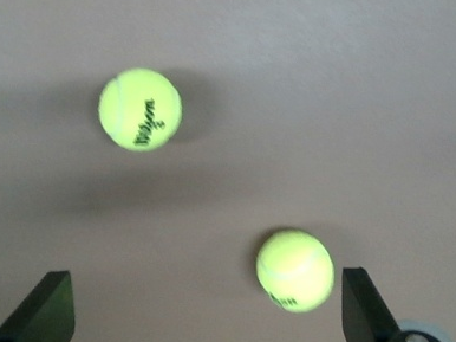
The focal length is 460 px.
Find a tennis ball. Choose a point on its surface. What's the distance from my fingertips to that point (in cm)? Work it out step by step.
Where the fingertips would meet: pixel (207, 278), depth ≈ 16.4 cm
Tennis ball: pixel (138, 103), depth ≈ 36.4 cm
Forward = object depth − fingertip depth = 36.4 − 16.4 = 20.0 cm
Right of the fingertips ≈ -6.8 cm
Down from the fingertips ≈ -6.6 cm
Straight-line distance = √(forward² + right² + down²) = √(20.0² + (-6.8)² + (-6.6)²) = 22.1 cm
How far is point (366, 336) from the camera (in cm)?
12.0
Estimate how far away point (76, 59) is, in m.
0.42
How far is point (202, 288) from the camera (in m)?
0.45
